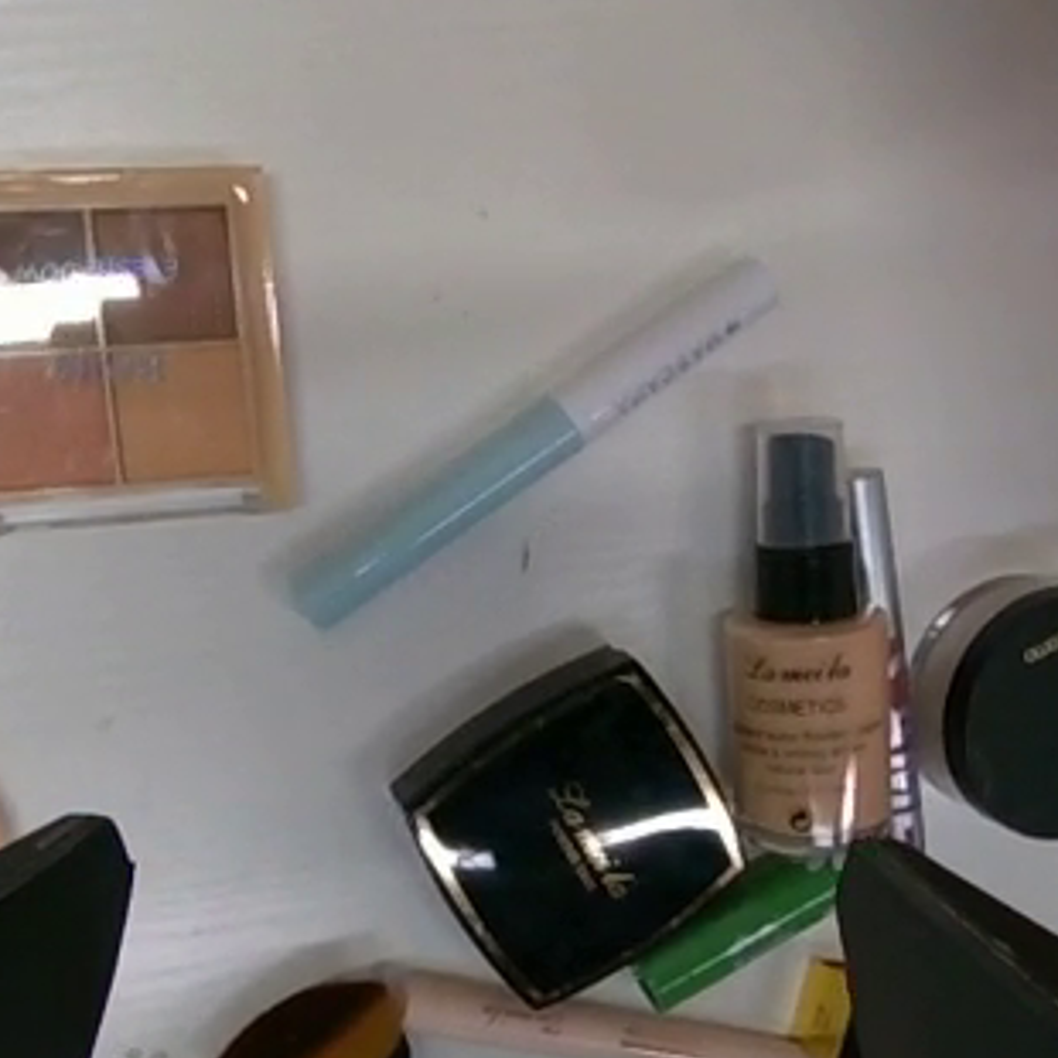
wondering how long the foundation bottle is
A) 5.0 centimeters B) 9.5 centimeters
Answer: B) 9.5 centimeters
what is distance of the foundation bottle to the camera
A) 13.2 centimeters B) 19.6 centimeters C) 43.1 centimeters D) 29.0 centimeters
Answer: D) 29.0 centimeters
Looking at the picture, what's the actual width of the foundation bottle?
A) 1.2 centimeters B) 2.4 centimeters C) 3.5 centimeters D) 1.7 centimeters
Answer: C) 3.5 centimeters
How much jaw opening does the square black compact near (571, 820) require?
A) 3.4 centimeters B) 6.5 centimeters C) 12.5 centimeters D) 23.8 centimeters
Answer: B) 6.5 centimeters
